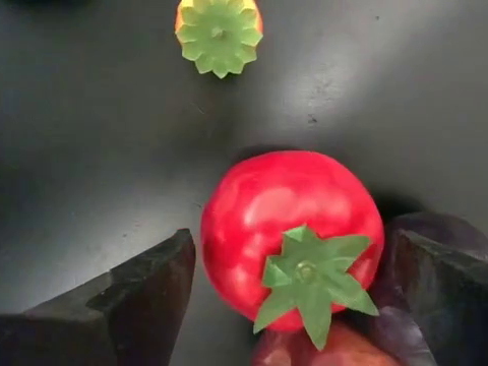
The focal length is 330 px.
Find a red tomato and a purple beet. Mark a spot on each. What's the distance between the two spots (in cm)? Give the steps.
Red tomato: pixel (287, 189), depth ~ 10.6 cm
Purple beet: pixel (395, 333), depth ~ 12.6 cm
Gap in the image plane ~ 7.1 cm
Depth gap = 12.6 - 10.6 = 2.0 cm
Straight-line distance = sqrt(gap in the image plane**2 + depth gap**2) = sqrt(7.1**2 + 2.0**2) = 7.4 cm
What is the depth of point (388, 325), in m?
0.13
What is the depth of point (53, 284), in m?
0.17
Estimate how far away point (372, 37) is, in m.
0.15
